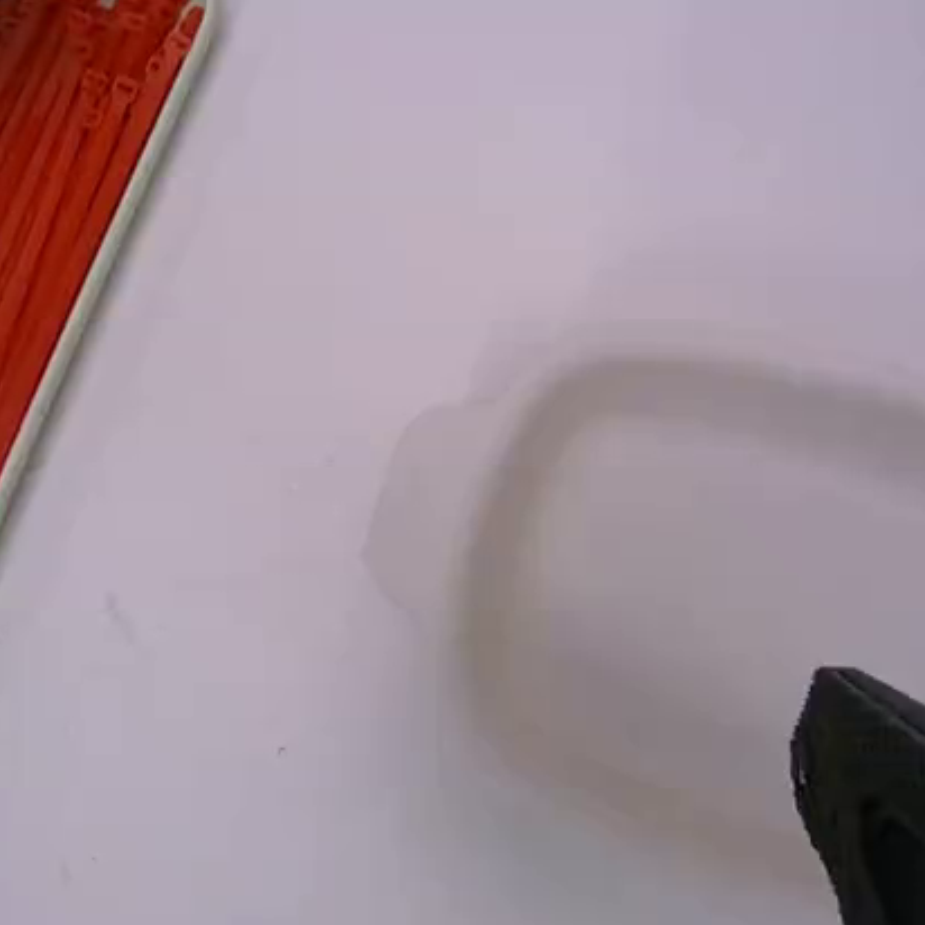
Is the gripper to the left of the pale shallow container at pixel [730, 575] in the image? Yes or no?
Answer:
Yes.
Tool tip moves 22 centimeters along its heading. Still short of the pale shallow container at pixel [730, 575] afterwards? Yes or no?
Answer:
No.
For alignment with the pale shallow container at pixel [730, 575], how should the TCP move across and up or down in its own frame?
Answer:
Right 11.1 centimeters; down 9.7 centimeters.
